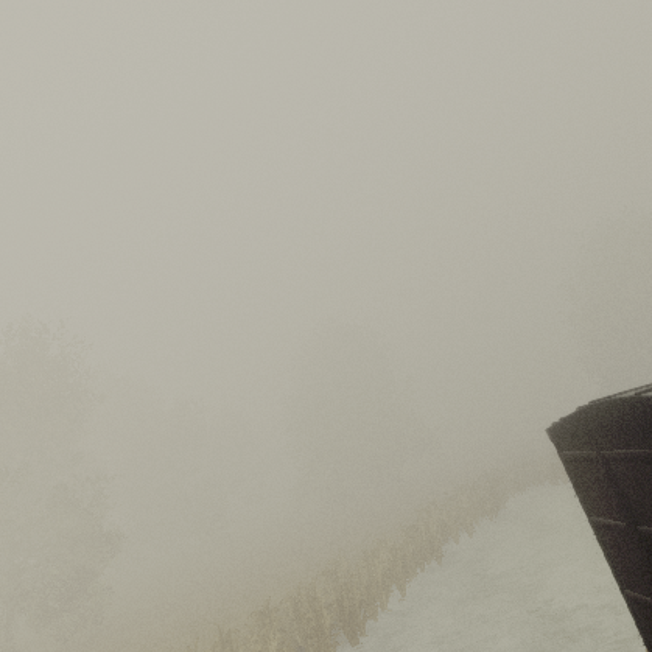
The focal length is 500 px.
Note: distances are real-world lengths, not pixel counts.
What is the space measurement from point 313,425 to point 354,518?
1017 cm

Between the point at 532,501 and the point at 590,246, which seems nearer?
the point at 532,501

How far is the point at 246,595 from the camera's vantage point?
88.0ft

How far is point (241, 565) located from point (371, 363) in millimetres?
26627

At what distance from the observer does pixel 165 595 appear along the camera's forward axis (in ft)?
103

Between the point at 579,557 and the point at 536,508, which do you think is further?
the point at 536,508

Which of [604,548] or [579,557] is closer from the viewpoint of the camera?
[604,548]

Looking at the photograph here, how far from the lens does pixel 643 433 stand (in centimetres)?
598

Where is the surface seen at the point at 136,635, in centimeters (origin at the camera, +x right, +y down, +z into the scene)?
(-948, 1494, 2534)

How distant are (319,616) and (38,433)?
20305 mm

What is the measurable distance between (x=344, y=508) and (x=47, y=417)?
30.2 metres

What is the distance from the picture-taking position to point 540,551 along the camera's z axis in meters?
24.0

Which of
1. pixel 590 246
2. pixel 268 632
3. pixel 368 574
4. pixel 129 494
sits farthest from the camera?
pixel 590 246

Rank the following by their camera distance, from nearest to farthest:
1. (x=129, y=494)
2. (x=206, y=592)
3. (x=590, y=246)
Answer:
(x=206, y=592) → (x=129, y=494) → (x=590, y=246)

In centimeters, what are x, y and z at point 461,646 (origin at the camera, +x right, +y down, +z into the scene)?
(375, 927, 1656)

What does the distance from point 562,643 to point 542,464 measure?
23.0m
